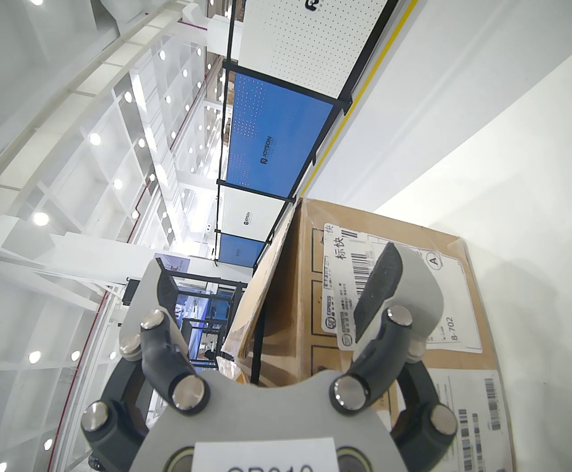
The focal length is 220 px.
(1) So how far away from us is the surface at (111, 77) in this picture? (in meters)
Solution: 3.765 m
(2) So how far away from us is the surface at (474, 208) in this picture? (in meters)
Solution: 0.177 m
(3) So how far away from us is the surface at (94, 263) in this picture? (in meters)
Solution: 3.765 m
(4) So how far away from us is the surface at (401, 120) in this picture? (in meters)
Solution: 1.190 m
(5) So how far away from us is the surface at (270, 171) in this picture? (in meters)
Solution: 2.736 m
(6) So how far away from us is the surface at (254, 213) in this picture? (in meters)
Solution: 3.412 m
